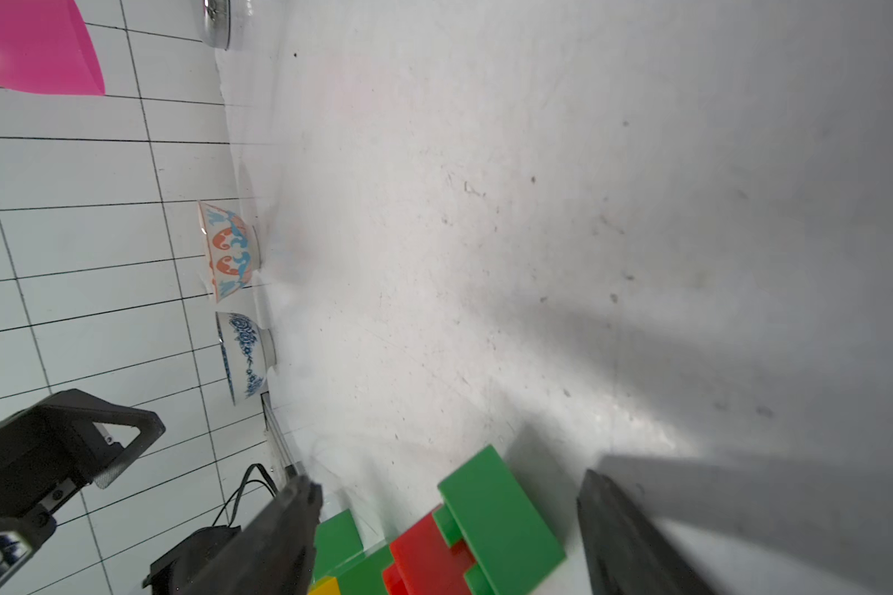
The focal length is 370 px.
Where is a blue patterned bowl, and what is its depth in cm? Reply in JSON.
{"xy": [246, 342], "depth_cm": 47.1}
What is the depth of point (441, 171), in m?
0.117
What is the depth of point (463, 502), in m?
0.100
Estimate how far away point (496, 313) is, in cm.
10.9
